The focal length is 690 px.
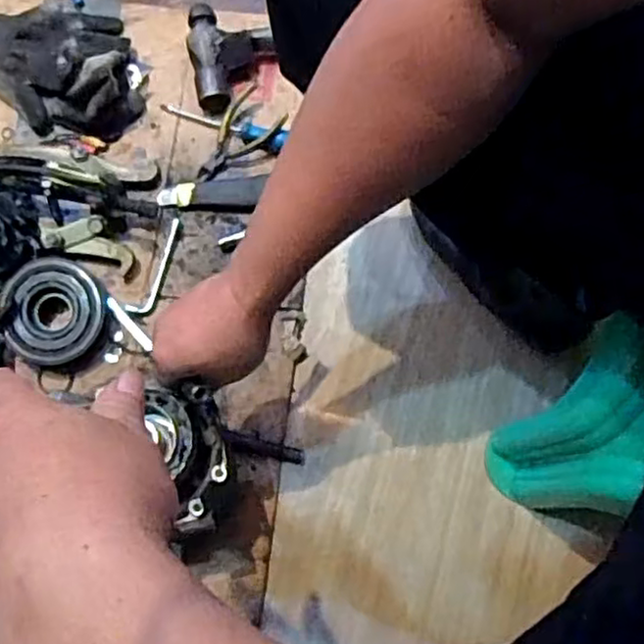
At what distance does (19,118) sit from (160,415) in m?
0.463

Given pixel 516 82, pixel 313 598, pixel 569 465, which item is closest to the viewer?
pixel 516 82

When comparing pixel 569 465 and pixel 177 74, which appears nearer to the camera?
pixel 569 465

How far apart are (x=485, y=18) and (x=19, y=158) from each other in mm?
598

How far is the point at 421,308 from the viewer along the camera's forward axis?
0.772 metres

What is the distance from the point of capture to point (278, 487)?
70.7 cm

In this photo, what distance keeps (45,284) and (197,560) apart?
326 millimetres

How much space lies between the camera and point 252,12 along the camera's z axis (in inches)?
33.74

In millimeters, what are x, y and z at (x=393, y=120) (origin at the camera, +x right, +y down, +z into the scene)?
(35, -102, 363)

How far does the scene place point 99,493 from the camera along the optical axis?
7.72 inches

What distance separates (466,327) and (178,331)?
386mm

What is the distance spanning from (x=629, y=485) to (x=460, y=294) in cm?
29.2

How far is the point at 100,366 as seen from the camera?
28.90 inches

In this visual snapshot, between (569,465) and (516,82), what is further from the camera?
(569,465)

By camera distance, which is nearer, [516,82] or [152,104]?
[516,82]

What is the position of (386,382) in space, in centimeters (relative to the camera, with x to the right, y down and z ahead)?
(6.8, 6.8, 75.0)

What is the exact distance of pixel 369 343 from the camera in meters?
0.754

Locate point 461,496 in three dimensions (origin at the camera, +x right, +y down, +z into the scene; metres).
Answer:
(0.143, 0.183, 0.719)

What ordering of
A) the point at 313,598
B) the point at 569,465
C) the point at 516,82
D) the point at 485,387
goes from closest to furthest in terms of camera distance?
1. the point at 516,82
2. the point at 569,465
3. the point at 313,598
4. the point at 485,387

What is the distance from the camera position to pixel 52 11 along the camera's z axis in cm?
80.2

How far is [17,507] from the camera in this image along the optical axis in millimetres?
193

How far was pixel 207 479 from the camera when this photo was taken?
0.555 metres

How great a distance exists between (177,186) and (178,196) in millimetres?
11
